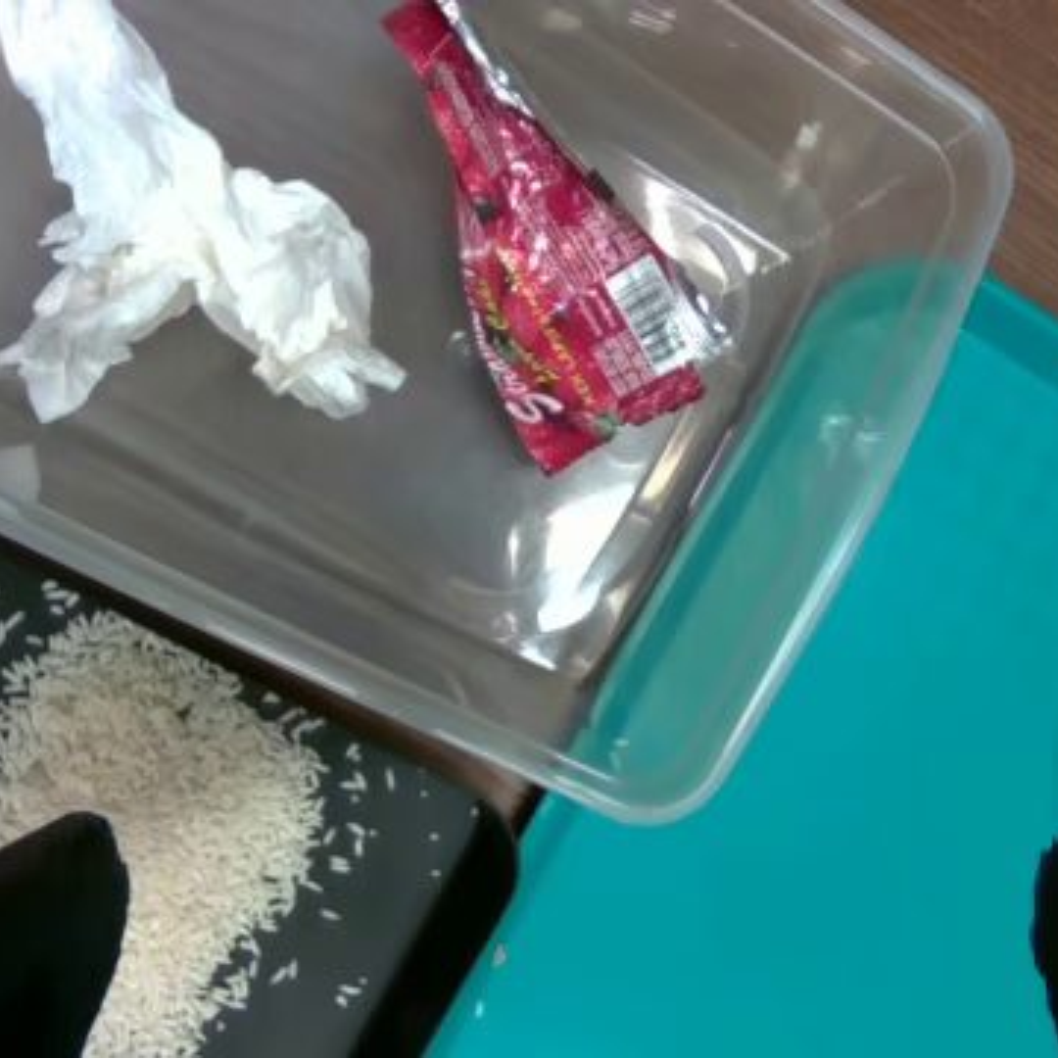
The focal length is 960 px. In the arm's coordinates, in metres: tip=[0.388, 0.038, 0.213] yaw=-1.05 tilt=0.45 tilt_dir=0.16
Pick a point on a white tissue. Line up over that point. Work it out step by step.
White tissue: pixel (186, 233)
Where the gripper would land: (464, 609)
Error right in the picture ≈ -0.073 m
Error up in the picture ≈ 0.102 m
Picture right, in the arm's axes = (cos(yaw), sin(yaw)) = (cos(-1.05), sin(-1.05)) = (0.498, -0.867)
Picture up, in the arm's axes = (-sin(yaw), cos(yaw)) = (0.867, 0.498)
Move = error right · picture right + error up · picture up = -0.073 · (0.498, -0.867) + 0.102 · (0.867, 0.498) = (0.052, 0.114) m
Target = tip + move = (0.388, 0.038) + (0.052, 0.114) = (0.440, 0.152) m
Length of the move = √(0.052² + 0.114²) = 0.125 m
Lined up already (within 0.02 m)? 0.125 ≥ 0.02, so no
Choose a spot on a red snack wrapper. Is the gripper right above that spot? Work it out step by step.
Red snack wrapper: pixel (592, 333)
Where the gripper would land: (464, 609)
Error right in the picture ≈ 0.035 m
Error up in the picture ≈ 0.085 m
Picture right, in the arm's axes = (cos(yaw), sin(yaw)) = (cos(-1.05), sin(-1.05)) = (0.498, -0.867)
Picture up, in the arm's axes = (-sin(yaw), cos(yaw)) = (0.867, 0.498)
Move = error right · picture right + error up · picture up = 0.035 · (0.498, -0.867) + 0.085 · (0.867, 0.498) = (0.091, 0.012) m
Target = tip + move = (0.388, 0.038) + (0.091, 0.012) = (0.479, 0.050) m
Length of the move = √(0.091² + 0.012²) = 0.092 m
Lined up (within 0.02 m)? 0.092 ≥ 0.02, so no
